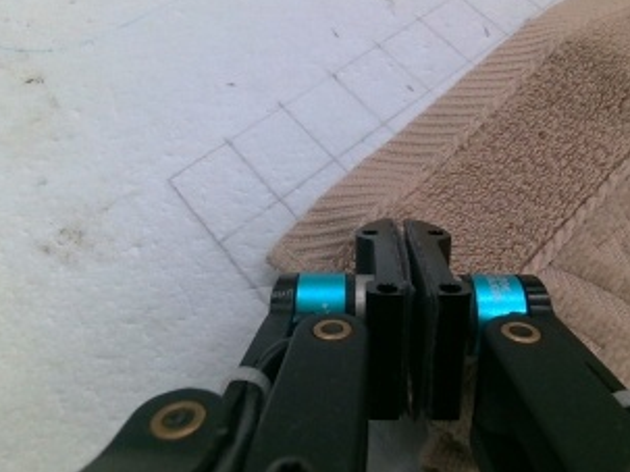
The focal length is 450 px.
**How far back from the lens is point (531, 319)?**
71 mm

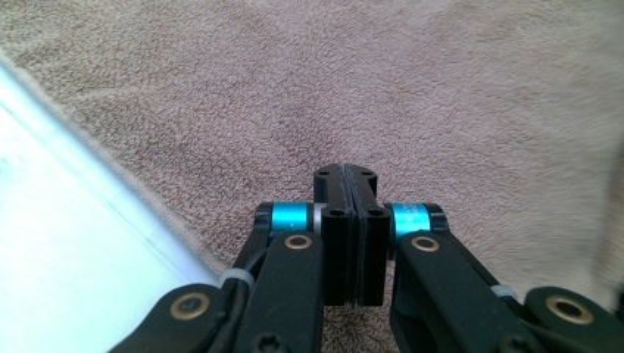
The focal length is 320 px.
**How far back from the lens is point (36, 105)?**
145 mm

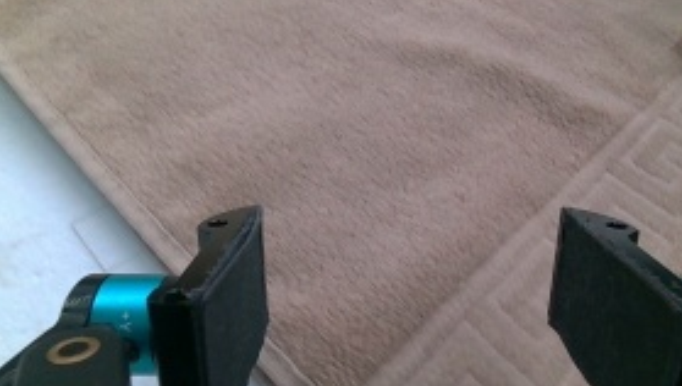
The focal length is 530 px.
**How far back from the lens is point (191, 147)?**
200 mm

